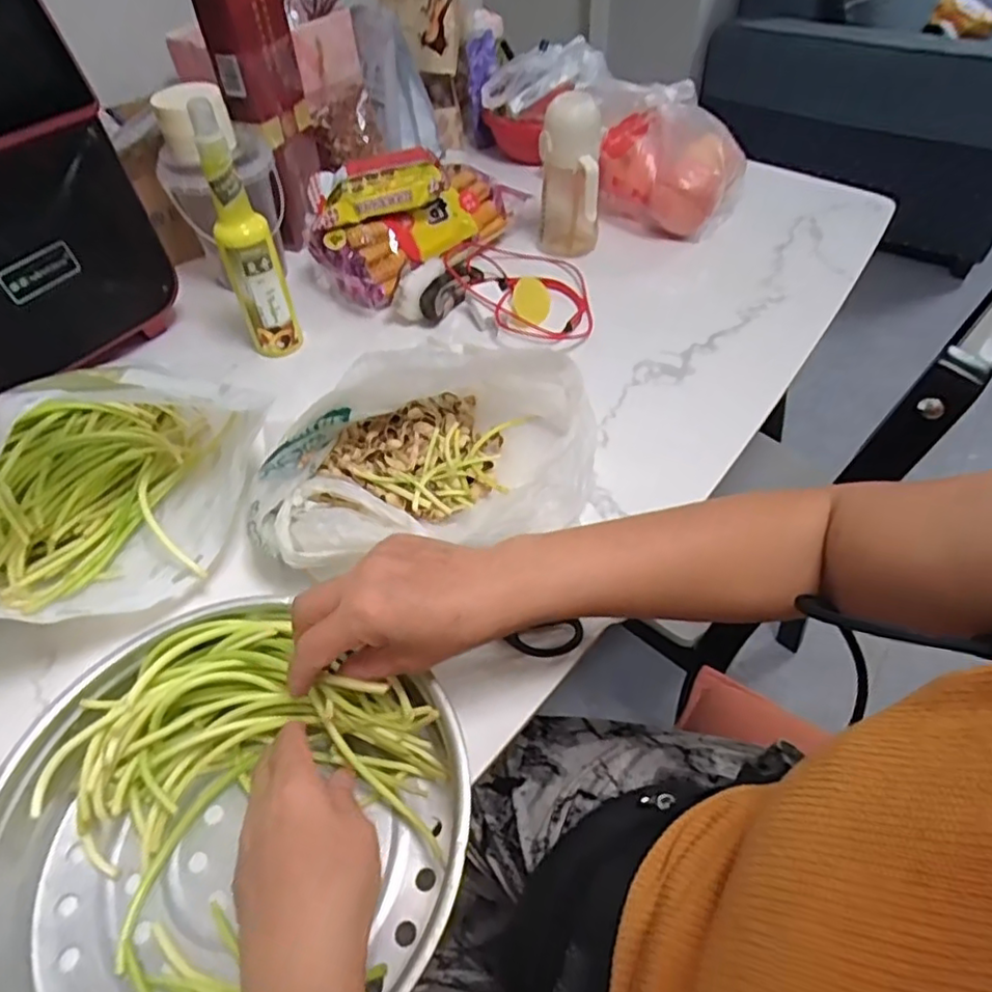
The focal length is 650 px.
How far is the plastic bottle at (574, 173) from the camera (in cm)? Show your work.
Endpoints: (570, 90), (570, 258)
Actual size ≈ 20.1 cm
Apparent size = 258 - 90 = 168 px
Distance = focal length · actual size / apparent size = 650 · 20.1 / 168 = 77.8 cm
